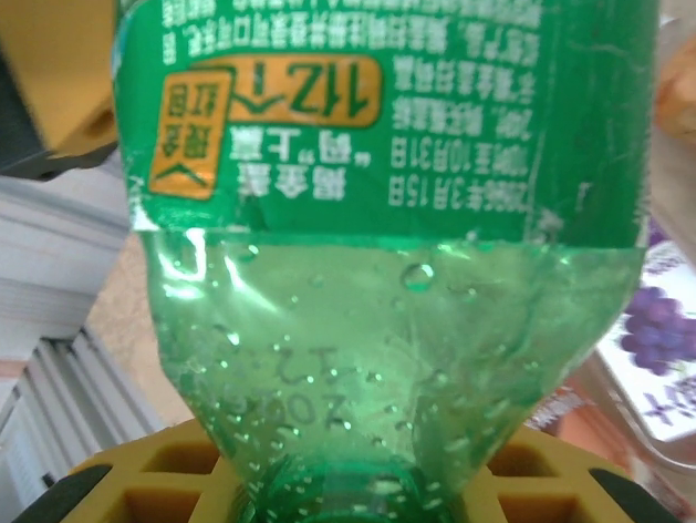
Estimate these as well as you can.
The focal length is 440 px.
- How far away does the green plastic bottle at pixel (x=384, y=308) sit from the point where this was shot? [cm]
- approximately 4.6 cm
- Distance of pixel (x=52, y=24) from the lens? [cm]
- approximately 10.0 cm
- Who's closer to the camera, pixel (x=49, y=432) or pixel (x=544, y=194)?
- pixel (x=544, y=194)
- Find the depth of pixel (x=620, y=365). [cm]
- approximately 19.8 cm
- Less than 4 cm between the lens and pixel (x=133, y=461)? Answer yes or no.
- no
